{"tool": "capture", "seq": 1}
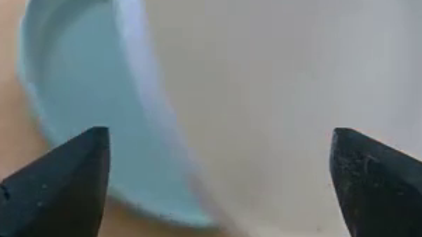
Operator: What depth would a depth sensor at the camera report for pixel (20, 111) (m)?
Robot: 0.220 m
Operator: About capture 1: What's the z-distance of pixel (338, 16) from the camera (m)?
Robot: 0.187 m
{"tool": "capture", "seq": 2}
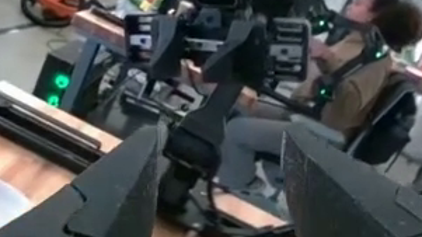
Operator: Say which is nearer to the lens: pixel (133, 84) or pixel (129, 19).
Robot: Pixel (129, 19)
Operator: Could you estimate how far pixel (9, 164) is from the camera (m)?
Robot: 0.681 m
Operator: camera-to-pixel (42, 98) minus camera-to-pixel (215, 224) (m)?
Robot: 1.468 m
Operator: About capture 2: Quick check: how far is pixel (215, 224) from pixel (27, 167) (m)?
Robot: 0.311 m
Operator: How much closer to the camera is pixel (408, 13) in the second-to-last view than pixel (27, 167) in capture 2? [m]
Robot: 0.485 m
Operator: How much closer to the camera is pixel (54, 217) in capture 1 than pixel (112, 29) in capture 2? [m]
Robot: 1.707 m
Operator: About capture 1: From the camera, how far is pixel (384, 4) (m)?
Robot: 0.205 m
